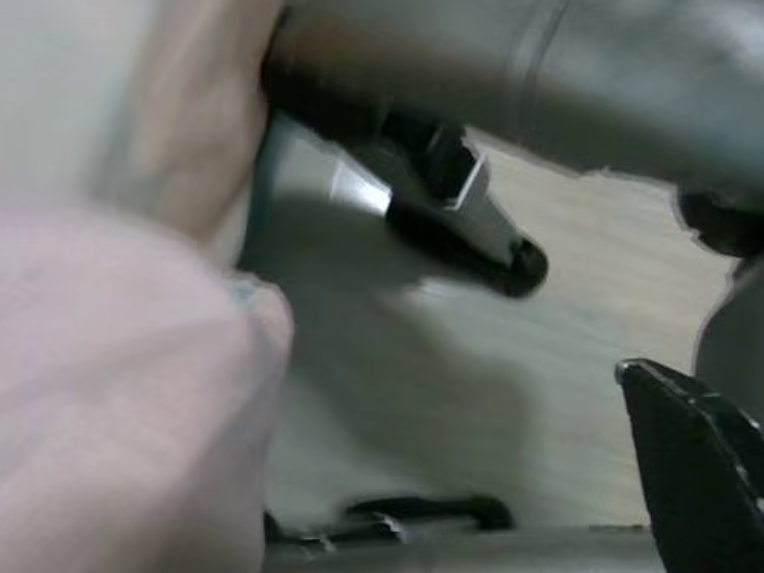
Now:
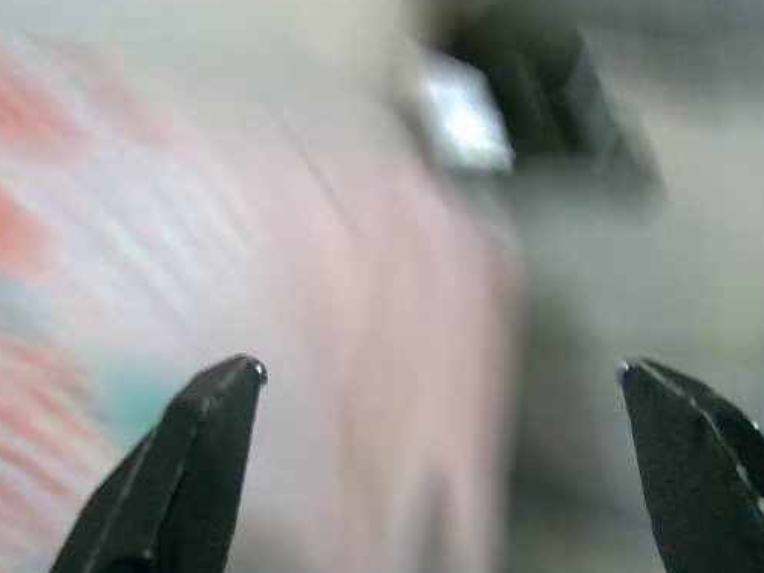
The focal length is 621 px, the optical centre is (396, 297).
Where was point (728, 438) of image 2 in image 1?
on the gripper
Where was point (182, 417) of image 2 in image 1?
on the gripper
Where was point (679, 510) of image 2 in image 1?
on the gripper
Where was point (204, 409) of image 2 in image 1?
on the gripper
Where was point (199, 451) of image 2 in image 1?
on the gripper
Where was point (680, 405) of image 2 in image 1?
on the gripper
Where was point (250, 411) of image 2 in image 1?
on the gripper
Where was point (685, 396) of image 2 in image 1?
on the gripper
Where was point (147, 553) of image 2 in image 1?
on the gripper
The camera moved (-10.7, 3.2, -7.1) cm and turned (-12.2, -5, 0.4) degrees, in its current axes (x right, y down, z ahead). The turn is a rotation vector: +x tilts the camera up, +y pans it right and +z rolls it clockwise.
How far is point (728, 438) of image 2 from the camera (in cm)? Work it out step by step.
Same point in image 1: it moves with the camera, so can't triangulate
Depth by eye ≈ 8.2 cm
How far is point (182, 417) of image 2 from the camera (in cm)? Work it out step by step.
Same point in image 1: it moves with the camera, so can't triangulate
Depth by eye ≈ 8.4 cm
